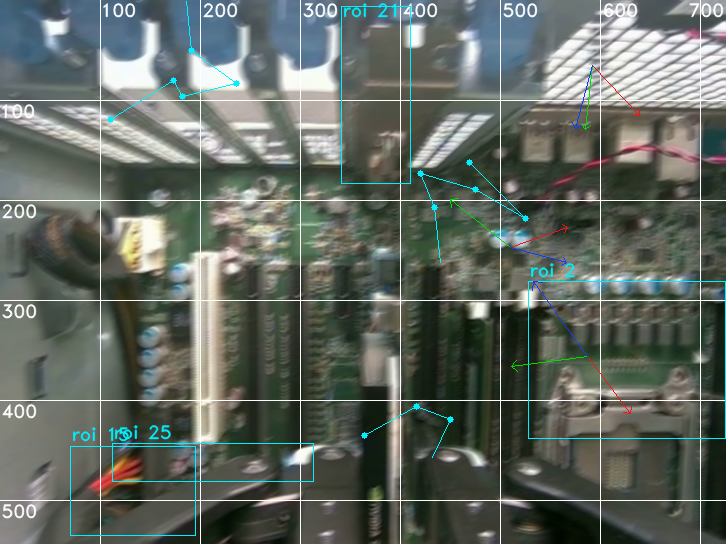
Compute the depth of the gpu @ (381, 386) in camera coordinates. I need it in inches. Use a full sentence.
Seen from the camera, the gpu @ (381, 386) lies at a depth of 4.9 inches.

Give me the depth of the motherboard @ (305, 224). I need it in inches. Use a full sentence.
The distance between the lens and the motherboard @ (305, 224) is 8.4 inches.

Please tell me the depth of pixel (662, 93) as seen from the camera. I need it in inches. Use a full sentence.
In this image, the depth of pixel (662, 93) is roughly 6.4 inches.

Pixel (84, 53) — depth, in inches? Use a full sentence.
From where the picture was taken, pixel (84, 53) is about 3.9 inches away.

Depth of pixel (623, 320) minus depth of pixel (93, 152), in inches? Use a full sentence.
The additional distance from the camera to pixel (623, 320), beyond pixel (93, 152), is 1.7 inches.

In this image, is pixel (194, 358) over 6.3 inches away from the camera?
Yes

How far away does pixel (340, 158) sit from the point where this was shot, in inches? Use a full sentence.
Along the camera's viewing axis, pixel (340, 158) is 7.6 inches out.

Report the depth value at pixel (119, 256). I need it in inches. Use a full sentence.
The camera sees pixel (119, 256) at a depth of 6.9 inches.

